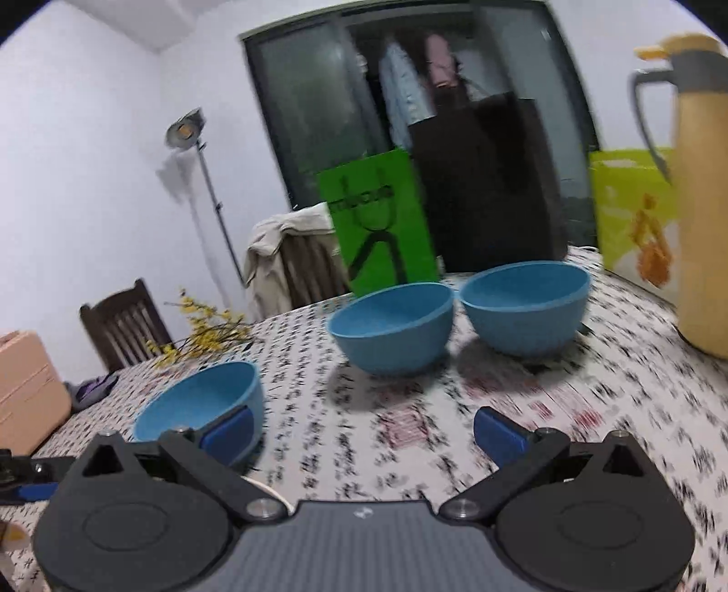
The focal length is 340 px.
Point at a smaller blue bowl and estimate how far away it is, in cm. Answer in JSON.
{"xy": [380, 338], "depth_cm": 32.4}
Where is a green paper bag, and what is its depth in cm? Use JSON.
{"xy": [372, 198], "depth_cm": 60.1}
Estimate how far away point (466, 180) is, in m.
0.59
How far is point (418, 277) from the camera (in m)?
0.65
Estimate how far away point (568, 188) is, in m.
2.20
